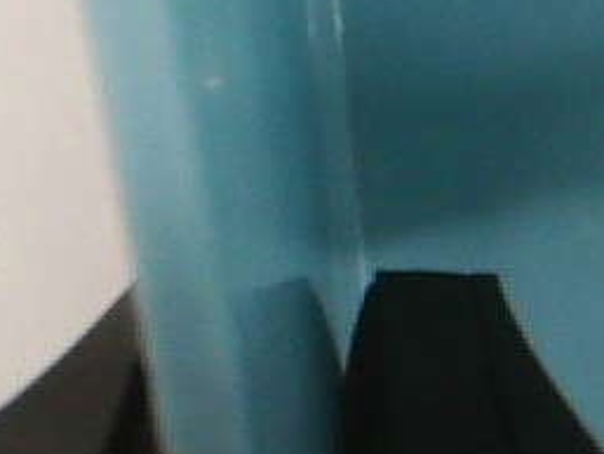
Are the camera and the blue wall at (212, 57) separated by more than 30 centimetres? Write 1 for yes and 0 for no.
0

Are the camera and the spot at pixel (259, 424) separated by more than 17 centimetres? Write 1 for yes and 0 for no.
0

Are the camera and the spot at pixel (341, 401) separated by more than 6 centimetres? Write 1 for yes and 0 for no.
1

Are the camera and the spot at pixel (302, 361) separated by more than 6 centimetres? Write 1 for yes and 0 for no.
1

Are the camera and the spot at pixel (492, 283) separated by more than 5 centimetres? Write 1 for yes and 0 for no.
1

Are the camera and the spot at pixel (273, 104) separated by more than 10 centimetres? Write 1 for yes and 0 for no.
1

